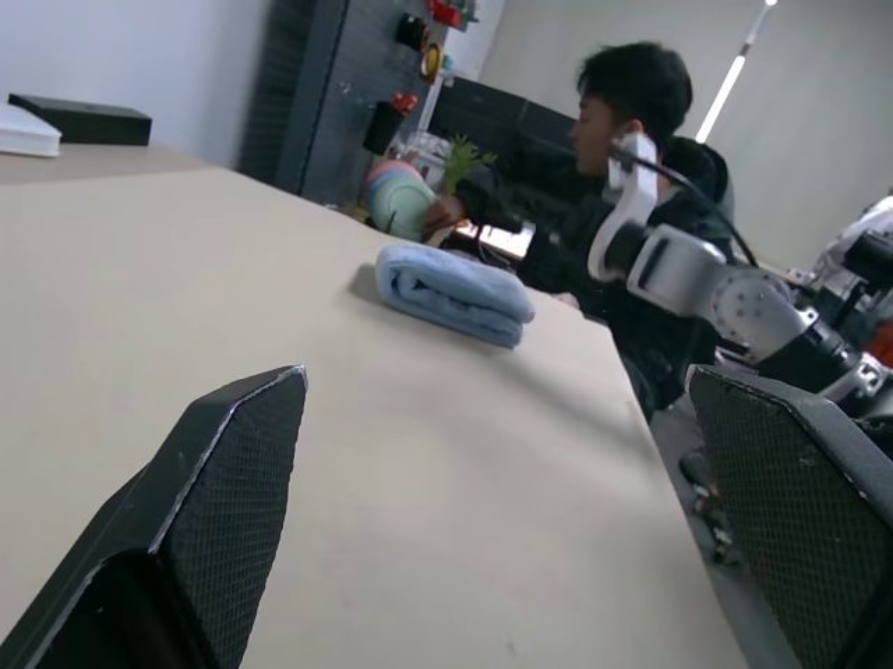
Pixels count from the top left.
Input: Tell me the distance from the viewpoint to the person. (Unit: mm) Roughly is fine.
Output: 900
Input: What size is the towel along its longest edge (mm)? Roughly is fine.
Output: 156
